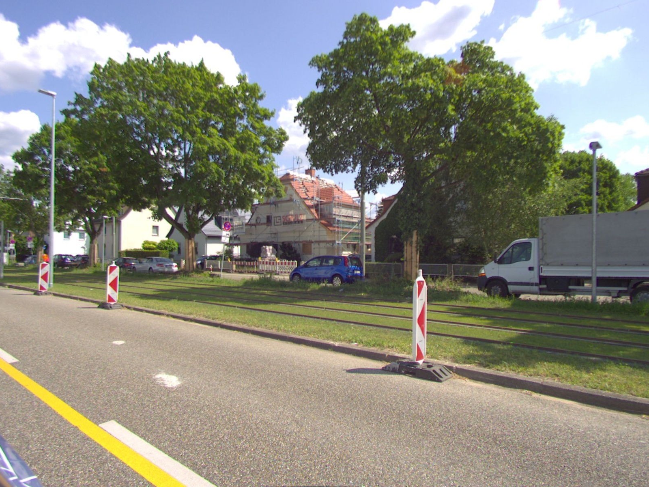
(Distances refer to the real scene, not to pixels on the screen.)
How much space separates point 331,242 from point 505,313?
990 inches

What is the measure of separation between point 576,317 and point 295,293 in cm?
967

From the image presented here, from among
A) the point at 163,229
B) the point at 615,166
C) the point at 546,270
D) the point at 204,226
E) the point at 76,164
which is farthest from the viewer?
the point at 163,229

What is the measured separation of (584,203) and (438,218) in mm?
19003

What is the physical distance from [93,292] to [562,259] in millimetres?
17345

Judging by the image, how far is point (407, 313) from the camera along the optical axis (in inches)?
412

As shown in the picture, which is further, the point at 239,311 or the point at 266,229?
the point at 266,229

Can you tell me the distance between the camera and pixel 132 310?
36.1 feet

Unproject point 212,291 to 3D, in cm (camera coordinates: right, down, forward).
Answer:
(-487, 202, 1747)

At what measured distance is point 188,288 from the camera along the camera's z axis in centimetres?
1953

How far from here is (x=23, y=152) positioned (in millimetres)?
34443

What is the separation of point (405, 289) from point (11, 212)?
6598cm

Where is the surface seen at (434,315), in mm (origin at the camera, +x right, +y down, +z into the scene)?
(2842, 1803, 10539)

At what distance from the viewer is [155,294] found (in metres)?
16.1

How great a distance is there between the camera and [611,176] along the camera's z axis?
129 ft

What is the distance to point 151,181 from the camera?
25.7 metres

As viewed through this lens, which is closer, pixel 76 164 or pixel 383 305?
pixel 383 305

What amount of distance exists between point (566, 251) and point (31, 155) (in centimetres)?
4063

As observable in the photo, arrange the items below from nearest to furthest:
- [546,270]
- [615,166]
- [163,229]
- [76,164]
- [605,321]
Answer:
[605,321] < [546,270] < [76,164] < [615,166] < [163,229]

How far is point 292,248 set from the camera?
127 feet

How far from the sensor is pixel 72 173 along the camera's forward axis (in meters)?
35.5

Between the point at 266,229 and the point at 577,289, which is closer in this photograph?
the point at 577,289

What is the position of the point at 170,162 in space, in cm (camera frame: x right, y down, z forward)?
(-1224, -623, 3185)
